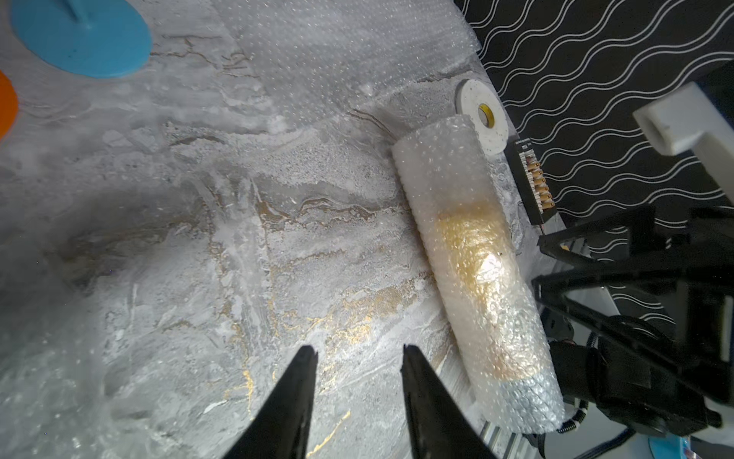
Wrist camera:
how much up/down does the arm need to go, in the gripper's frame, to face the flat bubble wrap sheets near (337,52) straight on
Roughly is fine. Up 0.12 m
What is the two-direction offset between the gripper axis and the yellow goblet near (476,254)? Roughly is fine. Right 0.11 m / down 0.06 m
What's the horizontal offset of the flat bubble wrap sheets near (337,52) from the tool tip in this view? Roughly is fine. Left 0.03 m
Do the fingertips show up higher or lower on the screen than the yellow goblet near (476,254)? Lower
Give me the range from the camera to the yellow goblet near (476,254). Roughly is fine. 0.25 m
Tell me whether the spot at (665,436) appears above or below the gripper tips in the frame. Below
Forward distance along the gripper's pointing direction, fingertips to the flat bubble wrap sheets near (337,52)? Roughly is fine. 0.30 m
